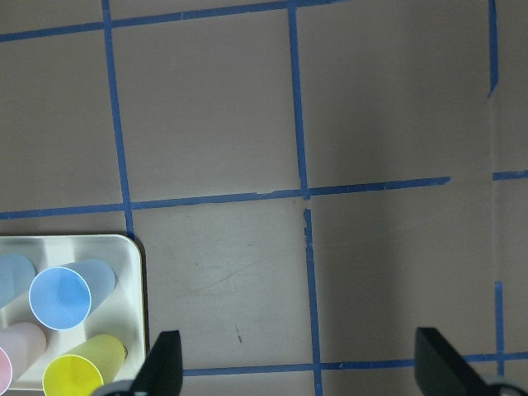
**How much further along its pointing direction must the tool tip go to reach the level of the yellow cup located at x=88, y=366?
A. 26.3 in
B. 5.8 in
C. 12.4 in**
C

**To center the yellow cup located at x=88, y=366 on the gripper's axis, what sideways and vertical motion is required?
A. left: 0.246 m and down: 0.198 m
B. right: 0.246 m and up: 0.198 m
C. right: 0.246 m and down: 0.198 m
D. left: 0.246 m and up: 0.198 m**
A

